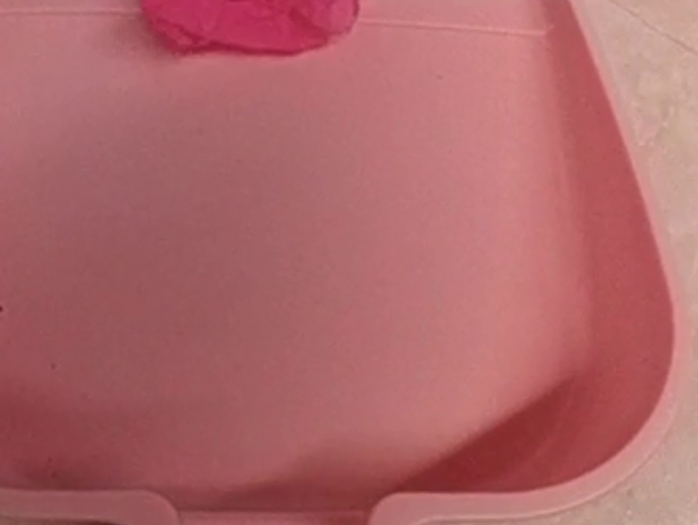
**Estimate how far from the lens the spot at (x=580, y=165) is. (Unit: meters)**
0.152

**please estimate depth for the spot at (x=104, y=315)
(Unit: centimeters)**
13.3

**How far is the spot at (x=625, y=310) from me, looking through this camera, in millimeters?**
132

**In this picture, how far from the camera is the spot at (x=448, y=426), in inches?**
5.3

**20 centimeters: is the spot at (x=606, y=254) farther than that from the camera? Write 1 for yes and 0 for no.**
0

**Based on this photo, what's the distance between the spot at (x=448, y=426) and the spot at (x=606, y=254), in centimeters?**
4.5

